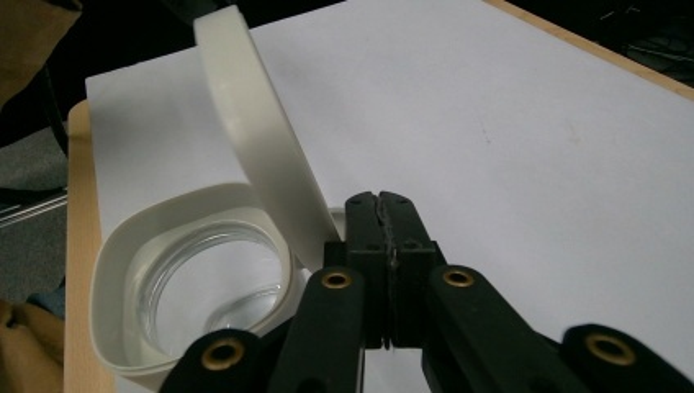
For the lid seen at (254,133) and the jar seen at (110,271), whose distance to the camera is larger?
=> The jar sits farther back.
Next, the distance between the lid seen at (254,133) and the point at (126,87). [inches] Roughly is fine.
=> Roughly 15 in in a straight line.
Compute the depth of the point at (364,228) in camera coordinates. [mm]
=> Close to 91 mm.
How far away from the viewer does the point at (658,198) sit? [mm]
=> It's 256 mm away.
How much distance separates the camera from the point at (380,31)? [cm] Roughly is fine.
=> The camera is 44 cm from the point at (380,31).
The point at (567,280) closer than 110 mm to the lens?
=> No
